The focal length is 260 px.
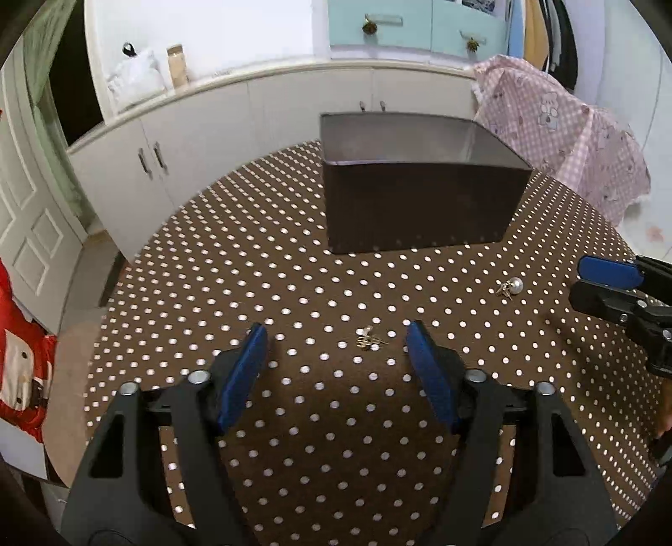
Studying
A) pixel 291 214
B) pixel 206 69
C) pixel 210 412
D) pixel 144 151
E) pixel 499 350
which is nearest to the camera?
pixel 210 412

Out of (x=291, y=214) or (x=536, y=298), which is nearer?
(x=536, y=298)

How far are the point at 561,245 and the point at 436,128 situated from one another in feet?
0.51

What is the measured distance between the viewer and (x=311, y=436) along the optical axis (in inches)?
3.83

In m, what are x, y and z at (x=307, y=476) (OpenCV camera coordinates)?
(-0.013, 0.095, 0.084)

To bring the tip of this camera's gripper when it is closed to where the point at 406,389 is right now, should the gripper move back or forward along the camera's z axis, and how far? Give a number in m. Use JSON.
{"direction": "back", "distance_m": 0.019}

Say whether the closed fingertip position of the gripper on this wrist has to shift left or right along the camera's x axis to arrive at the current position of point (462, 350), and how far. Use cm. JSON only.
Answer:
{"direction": "right", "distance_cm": 6.7}

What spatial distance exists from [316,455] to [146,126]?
35.70 inches

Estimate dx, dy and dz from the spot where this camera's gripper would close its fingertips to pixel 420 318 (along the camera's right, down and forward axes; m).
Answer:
(0.046, -0.002, 0.006)

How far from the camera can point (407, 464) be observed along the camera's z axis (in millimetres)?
86

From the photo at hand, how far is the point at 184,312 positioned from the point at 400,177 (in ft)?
0.49

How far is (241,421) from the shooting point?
0.10 m

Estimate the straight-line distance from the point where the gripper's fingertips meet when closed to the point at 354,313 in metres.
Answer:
0.01

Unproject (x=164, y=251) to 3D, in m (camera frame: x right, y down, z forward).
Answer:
(-0.140, -0.006, 0.178)

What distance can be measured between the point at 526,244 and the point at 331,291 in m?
0.16

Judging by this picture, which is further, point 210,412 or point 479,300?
point 479,300

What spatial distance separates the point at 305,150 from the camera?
0.923ft

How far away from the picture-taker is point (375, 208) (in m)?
0.14

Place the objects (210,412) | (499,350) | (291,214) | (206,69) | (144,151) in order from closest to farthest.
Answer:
(210,412), (499,350), (291,214), (144,151), (206,69)

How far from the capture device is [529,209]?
20.4 cm

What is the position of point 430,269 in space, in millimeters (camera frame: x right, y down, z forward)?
(59, 6, 161)

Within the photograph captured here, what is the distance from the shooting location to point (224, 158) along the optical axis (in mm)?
734

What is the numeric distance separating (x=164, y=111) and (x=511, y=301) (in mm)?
895

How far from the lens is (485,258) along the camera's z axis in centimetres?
16.5

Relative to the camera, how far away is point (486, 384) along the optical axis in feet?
0.22

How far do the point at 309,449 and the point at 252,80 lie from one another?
0.80 metres

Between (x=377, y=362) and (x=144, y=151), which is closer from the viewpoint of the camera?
(x=377, y=362)
